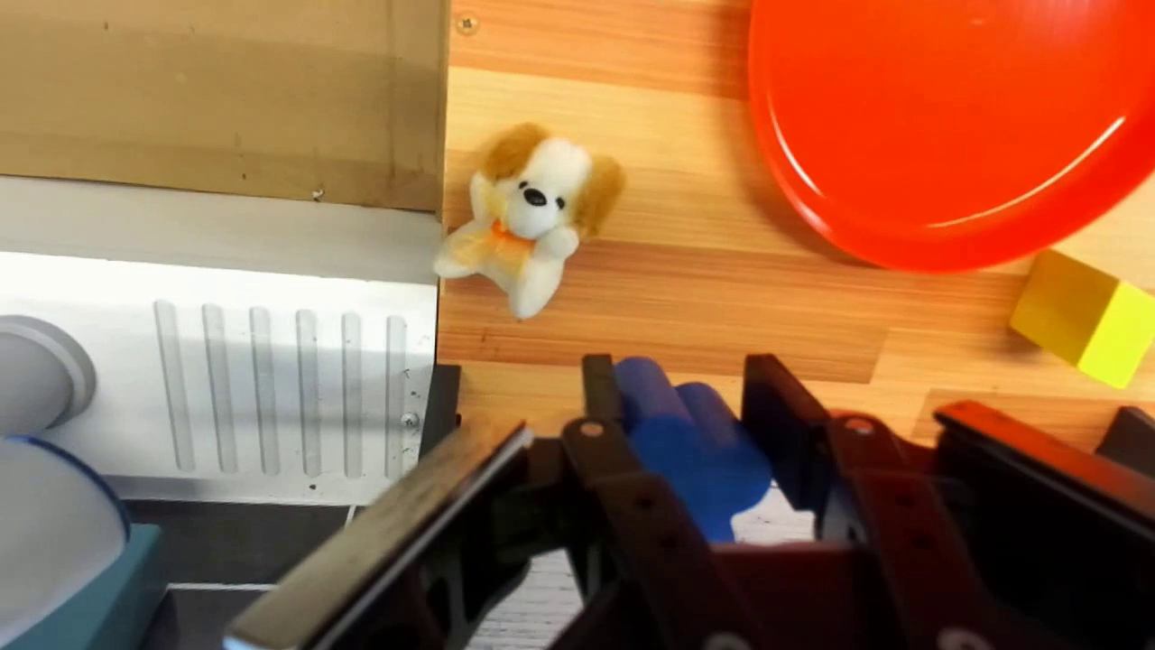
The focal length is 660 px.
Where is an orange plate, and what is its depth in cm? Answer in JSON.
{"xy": [956, 111], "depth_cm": 25.4}
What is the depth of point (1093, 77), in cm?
25.3
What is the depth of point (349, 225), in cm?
32.9
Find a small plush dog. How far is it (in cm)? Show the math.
Position in the image: (547, 188)
Edges: (494, 281), (570, 142)
Size in pixels = sqrt((570 - 494)^2 + (281 - 142)^2) = 158 px
Physical size ≈ 5.8 cm
Distance = focal length * physical size / size in pixels = 660 * 5.8 / 158 = 24.2 cm
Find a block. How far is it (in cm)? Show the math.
Position in the image: (1085, 314)
Edges: (1066, 359), (1107, 273)
Size in pixels = sqrt((1107 - 1066)^2 + (359 - 273)^2) = 95 px
Physical size ≈ 3.7 cm
Distance = focal length * physical size / size in pixels = 660 * 3.7 / 95 = 25.7 cm
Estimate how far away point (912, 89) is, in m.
0.249
